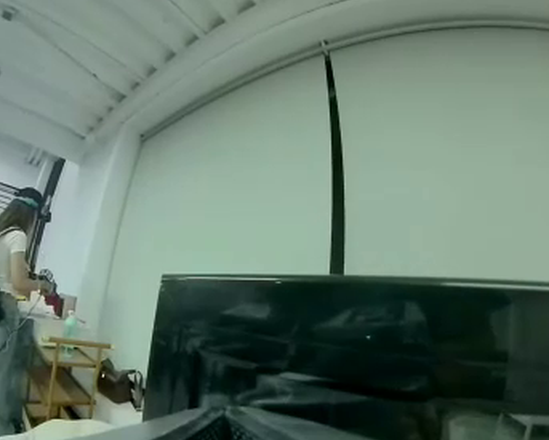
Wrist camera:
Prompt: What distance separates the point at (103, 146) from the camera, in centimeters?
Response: 206.7 cm.

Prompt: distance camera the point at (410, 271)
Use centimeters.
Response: 78.9 cm.

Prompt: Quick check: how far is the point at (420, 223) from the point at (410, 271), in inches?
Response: 6.9 in.

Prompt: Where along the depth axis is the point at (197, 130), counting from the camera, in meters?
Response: 1.669 m.

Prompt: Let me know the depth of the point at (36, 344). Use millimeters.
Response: 943 mm.

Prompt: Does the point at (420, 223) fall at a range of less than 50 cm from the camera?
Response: Nope.

